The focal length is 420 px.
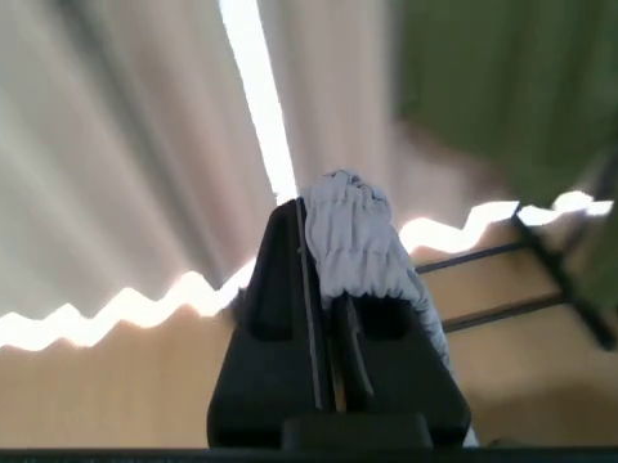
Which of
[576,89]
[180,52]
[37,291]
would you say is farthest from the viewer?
[37,291]

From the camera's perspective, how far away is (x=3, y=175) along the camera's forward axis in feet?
2.520

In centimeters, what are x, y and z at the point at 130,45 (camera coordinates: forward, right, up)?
(62.7, -27.5, 28.6)

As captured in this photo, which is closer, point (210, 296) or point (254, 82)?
point (254, 82)

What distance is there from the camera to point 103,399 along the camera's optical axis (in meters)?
0.967

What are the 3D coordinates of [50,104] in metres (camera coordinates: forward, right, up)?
(0.681, -0.438, 0.215)

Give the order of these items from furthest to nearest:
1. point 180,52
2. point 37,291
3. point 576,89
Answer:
point 37,291 > point 180,52 > point 576,89

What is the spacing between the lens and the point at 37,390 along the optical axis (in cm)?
100.0

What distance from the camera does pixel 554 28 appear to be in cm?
53.1

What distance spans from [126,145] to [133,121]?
0.216ft

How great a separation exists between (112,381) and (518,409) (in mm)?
902

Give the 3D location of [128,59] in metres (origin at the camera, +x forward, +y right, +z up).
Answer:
(0.637, -0.283, 0.269)

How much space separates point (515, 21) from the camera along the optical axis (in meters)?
0.566

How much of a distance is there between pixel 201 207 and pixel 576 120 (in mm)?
687

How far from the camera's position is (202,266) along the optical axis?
1.041 m

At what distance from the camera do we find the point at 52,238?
0.915 metres

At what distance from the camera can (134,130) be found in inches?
28.70

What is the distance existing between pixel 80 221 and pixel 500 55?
85.2 cm

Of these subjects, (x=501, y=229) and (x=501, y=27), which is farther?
(x=501, y=229)

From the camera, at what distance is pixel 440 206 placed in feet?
3.464

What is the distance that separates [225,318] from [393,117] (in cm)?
61.7

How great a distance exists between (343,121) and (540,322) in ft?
2.043
